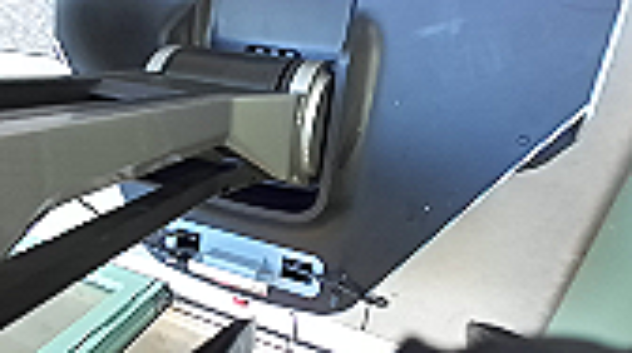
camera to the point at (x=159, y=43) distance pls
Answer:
41.8 cm.
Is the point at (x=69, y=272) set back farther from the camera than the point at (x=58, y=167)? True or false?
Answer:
True.
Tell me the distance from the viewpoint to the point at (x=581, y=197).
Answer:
58.4 cm.
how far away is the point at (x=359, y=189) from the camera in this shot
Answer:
37.5 cm.
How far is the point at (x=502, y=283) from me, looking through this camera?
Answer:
66.9 cm.
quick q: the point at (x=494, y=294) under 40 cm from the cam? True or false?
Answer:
False.
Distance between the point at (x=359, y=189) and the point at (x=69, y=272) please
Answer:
27.7 cm.
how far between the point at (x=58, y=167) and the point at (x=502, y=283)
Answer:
74.8 cm.
